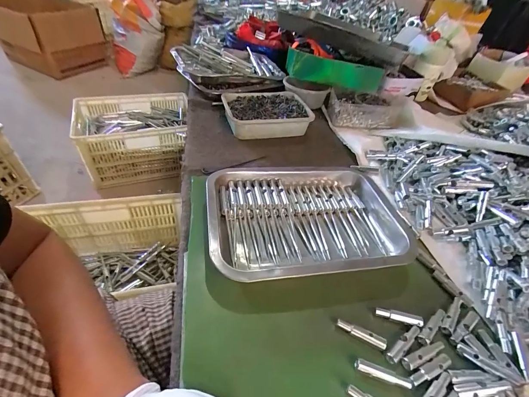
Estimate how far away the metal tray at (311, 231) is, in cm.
37.5
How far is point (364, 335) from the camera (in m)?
0.280
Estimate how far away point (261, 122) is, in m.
0.563
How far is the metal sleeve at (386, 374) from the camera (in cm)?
26.1
